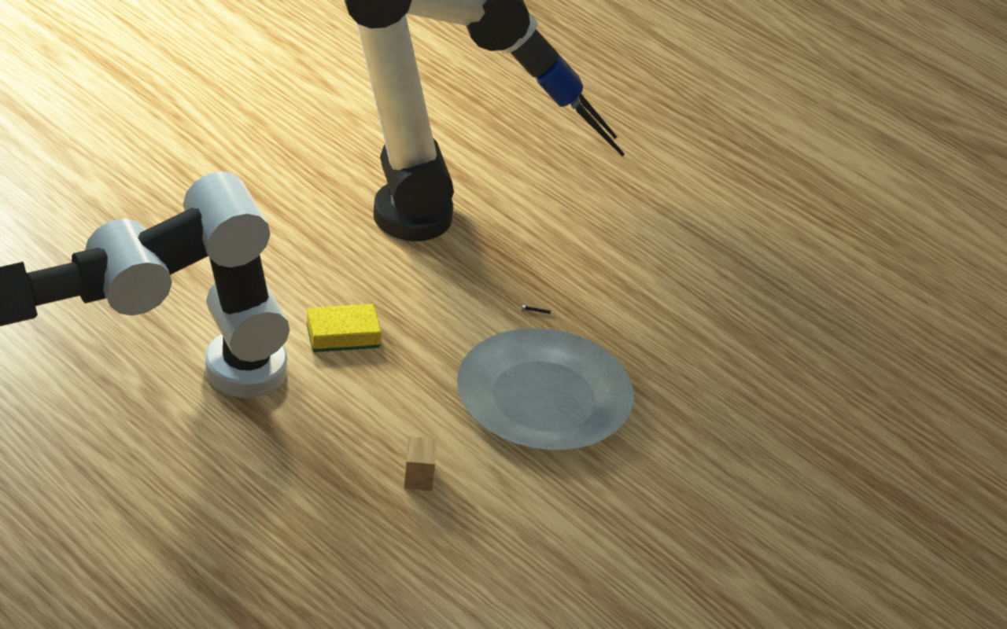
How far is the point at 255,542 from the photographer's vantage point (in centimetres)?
293.0

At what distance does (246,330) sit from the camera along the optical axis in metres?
3.062

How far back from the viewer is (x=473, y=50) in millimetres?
3907

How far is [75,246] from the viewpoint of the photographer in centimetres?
336.7

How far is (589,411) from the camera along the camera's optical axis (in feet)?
10.486

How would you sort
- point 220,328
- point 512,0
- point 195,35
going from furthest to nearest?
point 195,35 > point 512,0 > point 220,328

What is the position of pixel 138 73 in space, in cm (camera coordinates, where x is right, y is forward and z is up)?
(-64.5, 374.2, 42.6)

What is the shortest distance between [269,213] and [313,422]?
49.7 cm

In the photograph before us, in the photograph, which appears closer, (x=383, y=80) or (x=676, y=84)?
(x=383, y=80)

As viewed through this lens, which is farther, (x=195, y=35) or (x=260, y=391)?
(x=195, y=35)

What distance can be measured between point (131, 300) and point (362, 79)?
997 millimetres

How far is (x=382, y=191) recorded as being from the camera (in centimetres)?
350.1

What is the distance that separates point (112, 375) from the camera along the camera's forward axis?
3.153 metres

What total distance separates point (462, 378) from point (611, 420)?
0.234 metres

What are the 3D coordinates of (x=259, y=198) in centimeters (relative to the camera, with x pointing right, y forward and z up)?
(-40.5, 350.9, 19.2)

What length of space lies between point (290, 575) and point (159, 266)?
1.508 feet

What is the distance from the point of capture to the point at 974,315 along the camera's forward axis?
3473 millimetres
